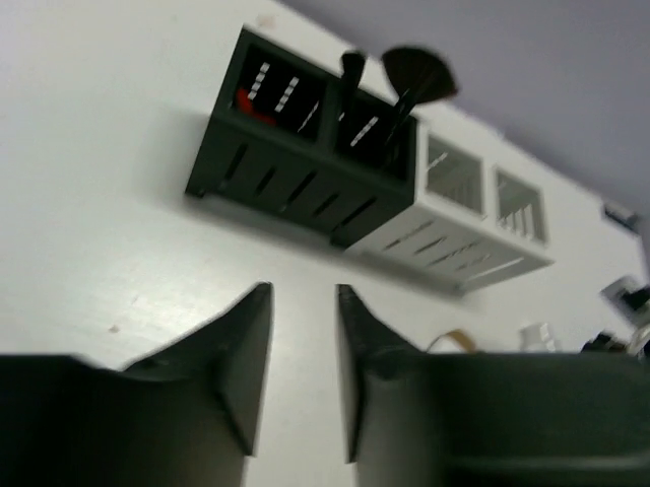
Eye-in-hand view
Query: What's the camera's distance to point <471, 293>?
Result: Roughly 53.5cm from the viewpoint.
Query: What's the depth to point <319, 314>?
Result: Looks like 42.3cm.
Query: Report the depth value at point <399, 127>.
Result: It's about 39.3cm away.
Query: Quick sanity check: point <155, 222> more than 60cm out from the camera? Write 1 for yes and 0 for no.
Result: 0
